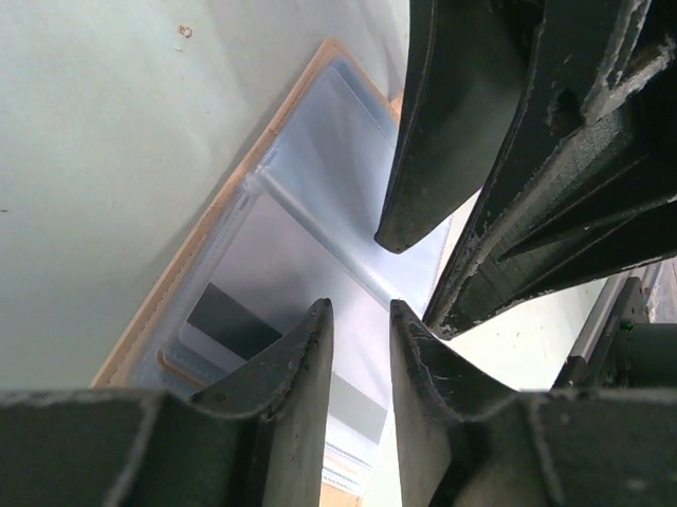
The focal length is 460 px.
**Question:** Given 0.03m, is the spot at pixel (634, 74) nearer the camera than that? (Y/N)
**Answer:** N.

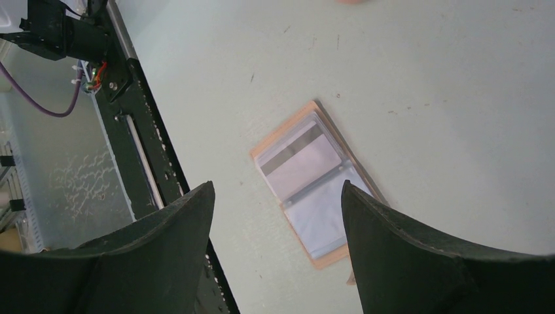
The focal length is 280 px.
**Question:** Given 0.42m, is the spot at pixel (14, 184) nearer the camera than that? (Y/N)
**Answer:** N.

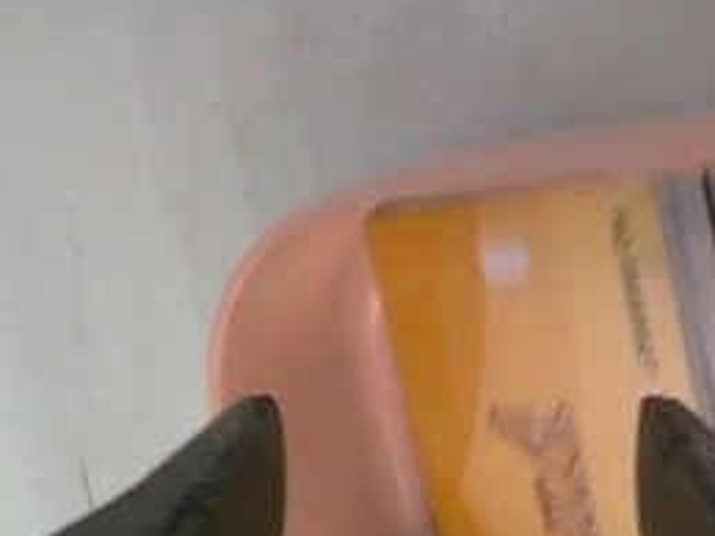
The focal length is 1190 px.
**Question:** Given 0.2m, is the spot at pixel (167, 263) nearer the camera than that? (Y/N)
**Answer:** N.

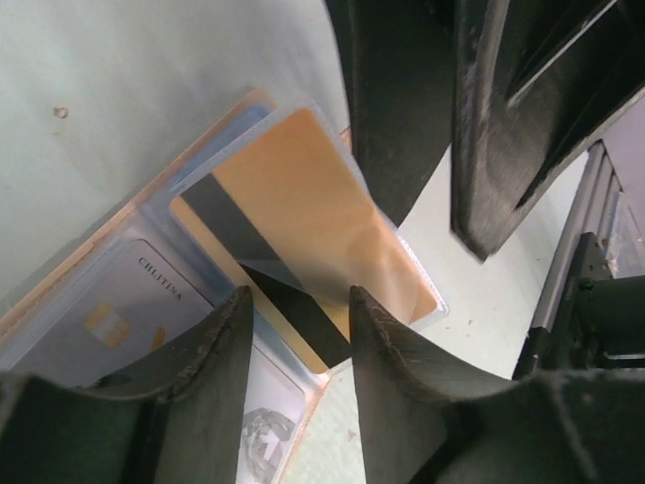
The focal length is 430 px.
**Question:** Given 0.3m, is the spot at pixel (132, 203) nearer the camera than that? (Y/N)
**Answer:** Y.

